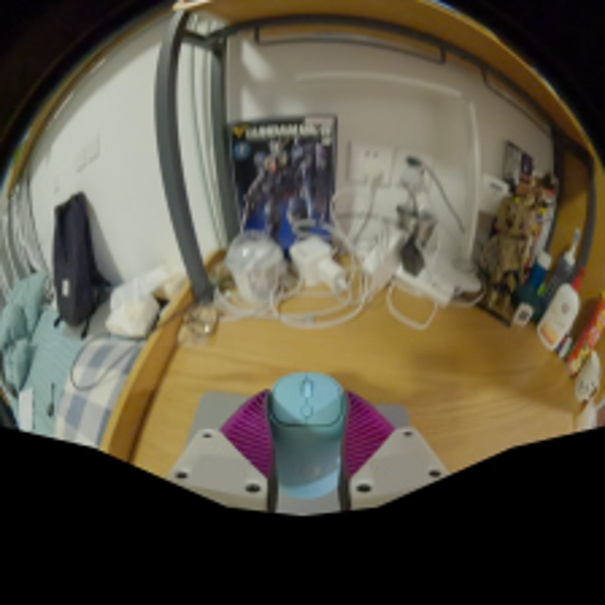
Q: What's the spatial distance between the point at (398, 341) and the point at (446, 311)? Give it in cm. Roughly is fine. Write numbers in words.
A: Fourteen centimetres.
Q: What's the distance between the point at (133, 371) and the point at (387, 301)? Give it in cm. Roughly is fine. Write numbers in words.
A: Forty-three centimetres.
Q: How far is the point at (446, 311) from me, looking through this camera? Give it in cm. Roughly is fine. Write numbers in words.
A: Thirty-eight centimetres.
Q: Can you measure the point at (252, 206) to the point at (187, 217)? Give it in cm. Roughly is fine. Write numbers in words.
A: Sixteen centimetres.
